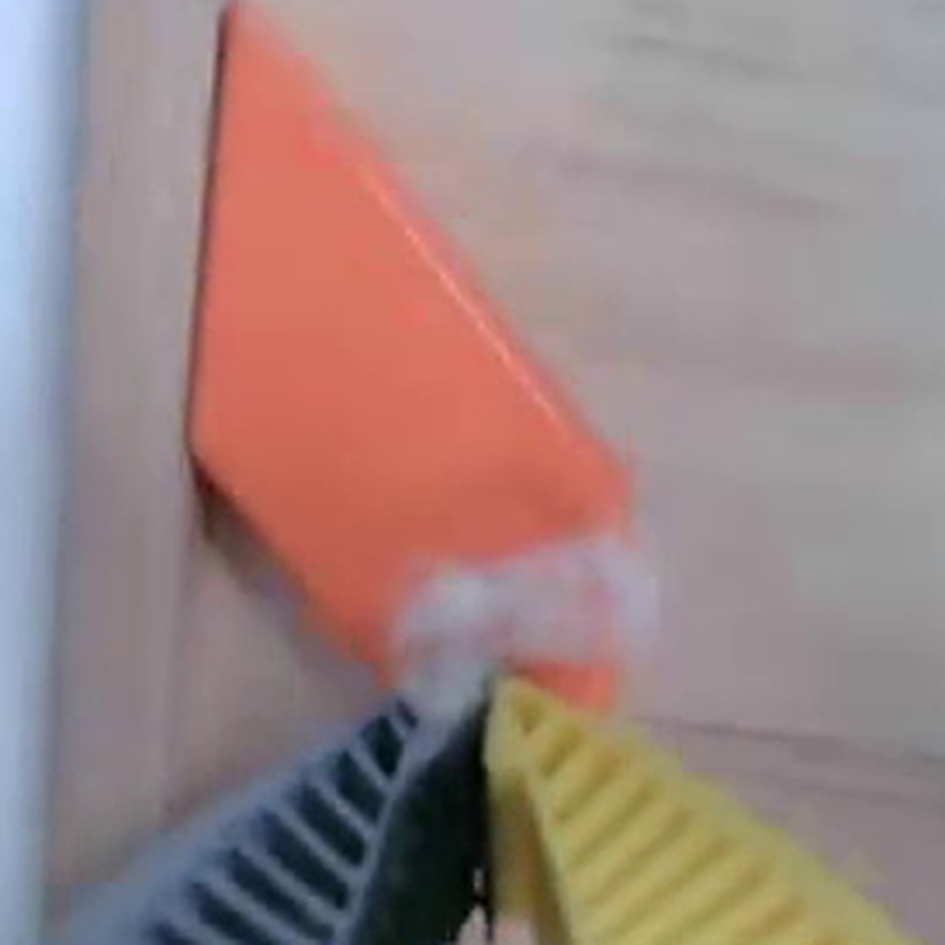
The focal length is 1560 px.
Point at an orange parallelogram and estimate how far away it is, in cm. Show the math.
Location: (368, 424)
Edges: (190, 448), (448, 250)
Size in pixels = sqrt((448 - 190)^2 + (448 - 250)^2) = 325 px
Actual size ≈ 2.6 cm
Depth = focal length * actual size / size in pixels = 1560 * 2.6 / 325 = 12.5 cm
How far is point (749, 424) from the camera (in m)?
0.127
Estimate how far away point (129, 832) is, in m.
0.133
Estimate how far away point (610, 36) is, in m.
0.122
